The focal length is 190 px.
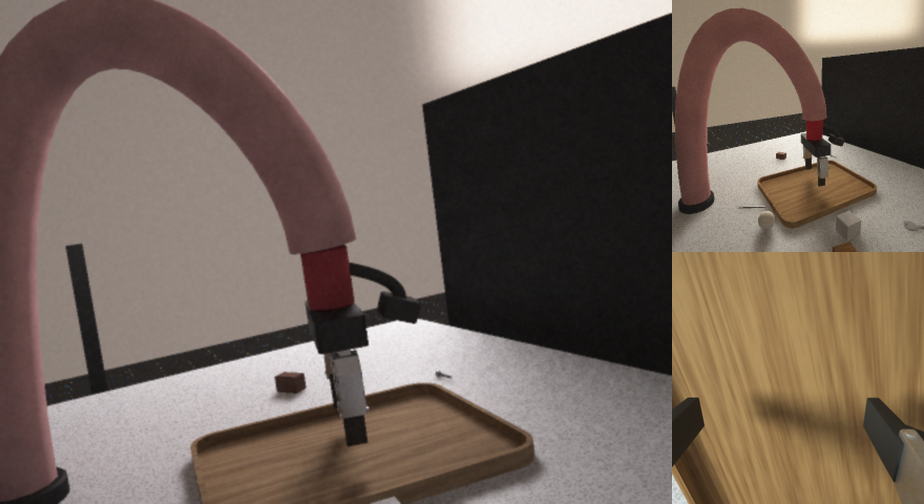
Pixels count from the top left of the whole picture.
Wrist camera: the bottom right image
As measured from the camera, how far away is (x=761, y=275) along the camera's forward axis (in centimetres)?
11.7

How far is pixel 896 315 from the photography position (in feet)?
0.407

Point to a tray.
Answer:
[794,364]

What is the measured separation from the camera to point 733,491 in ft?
0.590

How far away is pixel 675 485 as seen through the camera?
18.3 cm

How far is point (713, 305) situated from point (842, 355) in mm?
90

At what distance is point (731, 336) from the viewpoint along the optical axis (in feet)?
0.426

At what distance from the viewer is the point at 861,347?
132 millimetres

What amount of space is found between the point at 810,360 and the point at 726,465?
0.119 metres

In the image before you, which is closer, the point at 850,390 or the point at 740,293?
the point at 740,293

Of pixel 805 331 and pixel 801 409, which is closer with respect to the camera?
pixel 805 331

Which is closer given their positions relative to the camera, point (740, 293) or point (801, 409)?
point (740, 293)

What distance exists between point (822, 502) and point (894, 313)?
173 millimetres

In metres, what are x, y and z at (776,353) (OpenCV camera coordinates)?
(-0.015, -0.017, 0.134)

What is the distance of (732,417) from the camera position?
0.498 feet

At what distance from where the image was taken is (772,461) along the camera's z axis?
167mm

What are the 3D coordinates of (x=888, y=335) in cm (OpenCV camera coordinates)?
(6.0, -2.8, 12.9)

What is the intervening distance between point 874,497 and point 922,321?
0.157 metres
